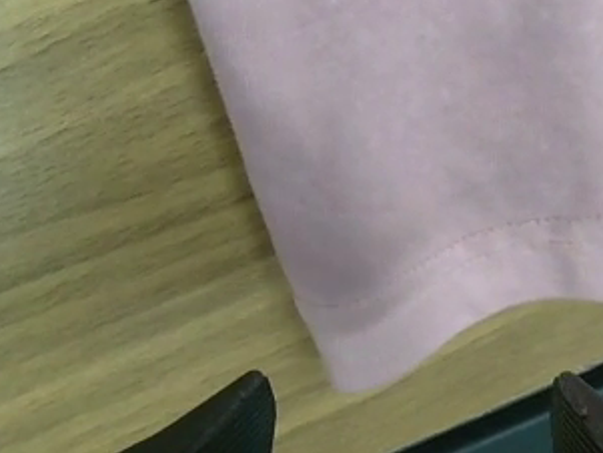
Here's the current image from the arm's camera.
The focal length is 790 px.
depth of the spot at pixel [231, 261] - 7 inches
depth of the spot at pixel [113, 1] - 6 inches
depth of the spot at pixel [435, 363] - 8 inches
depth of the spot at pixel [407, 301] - 7 inches
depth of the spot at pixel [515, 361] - 8 inches
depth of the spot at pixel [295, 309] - 7 inches
